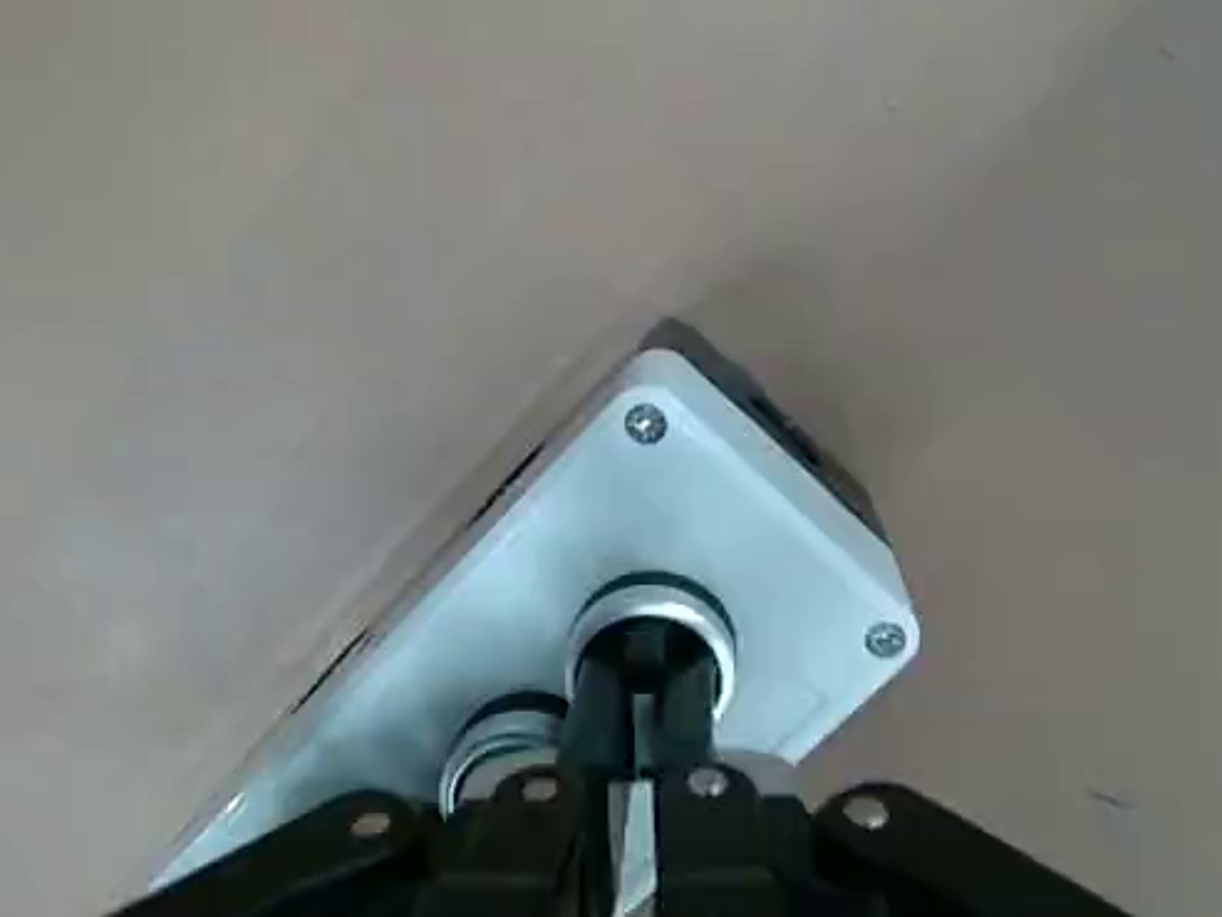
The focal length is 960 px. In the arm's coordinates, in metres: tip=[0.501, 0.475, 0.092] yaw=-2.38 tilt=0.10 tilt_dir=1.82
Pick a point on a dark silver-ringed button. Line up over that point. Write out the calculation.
Dark silver-ringed button: pixel (685, 618)
Going straight down, the gripper lands at: (689, 518)
Gap right in the image ≈ 0.005 m
Gap up in the image ≈ 0.012 m, ignoring height (the point only appears below the landing spot because of the viewpoint)
Image right, in the arm's axes = (cos(yaw), sin(yaw)) = (cos(-2.38), sin(-2.38)) = (-0.724, -0.690)
Image up, in the arm's axes = (-sin(yaw), cos(yaw)) = (0.690, -0.724)
Move = gap right × image right + gap up × image up = 0.005 × (-0.724, -0.690) + 0.012 × (0.690, -0.724) = (0.005, -0.012) m
New position = tip + move = (0.501, 0.475) + (0.005, -0.012) = (0.506, 0.463) m
Length of the move = √(0.005² + (-0.012)²) = 0.013 m
Already lined up (within 0.02 m)? 0.013 < 0.02, so yes
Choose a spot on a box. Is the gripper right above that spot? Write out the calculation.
Box: pixel (739, 506)
Going straight down, the gripper lands at: (689, 518)
Gap right in the image ≈ 0.013 m
Gap up in the image ≈ 0.029 m
Image right, in the arm's axes = (cos(yaw), sin(yaw)) = (cos(-2.38), sin(-2.38)) = (-0.724, -0.690)
Image up, in the arm's axes = (-sin(yaw), cos(yaw)) = (0.690, -0.724)
Move = gap right × image right + gap up × image up = 0.013 × (-0.724, -0.690) + 0.029 × (0.690, -0.724) = (0.011, -0.030) m
New position = tip + move = (0.501, 0.475) + (0.011, -0.030) = (0.512, 0.445) m
Length of the move = √(0.011² + (-0.030)²) = 0.032 m
Lined up (within 0.02 m)? 0.032 ≥ 0.02, so no
